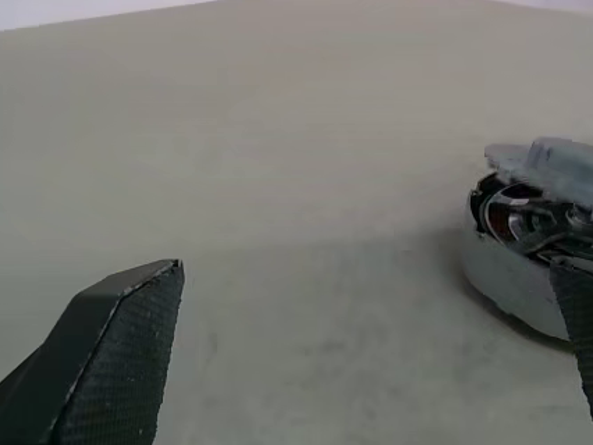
**Question:** Would you say the rotor at (586, 230) sits under 400mm away from the camera? Return JSON.
**Answer:** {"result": true}

**Question:** Quick one: the housing at (514, 295) or pixel (490, 438), which is farther out from the camera? Return JSON.
**Answer:** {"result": "housing at (514, 295)"}

**Question:** Depth reading at pixel (240, 429)? Report lengths in mm. Return JSON.
**Answer:** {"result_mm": 160}

**Question:** Quick one: depth of pixel (170, 278)? Report lengths in mm. Return JSON.
**Answer:** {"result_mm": 98}

**Question:** Can you tell how far pixel (553, 228) is from the camera? Report lengths in mm. Return JSON.
**Answer:** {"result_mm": 183}

**Question:** depth of pixel (322, 152)
Report lengths in mm. Return JSON.
**Answer:** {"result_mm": 327}

**Question:** Checking: how far is the rotor at (586, 230) from the housing at (514, 295)? Report lengths in mm. Return JSON.
**Answer:** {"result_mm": 32}

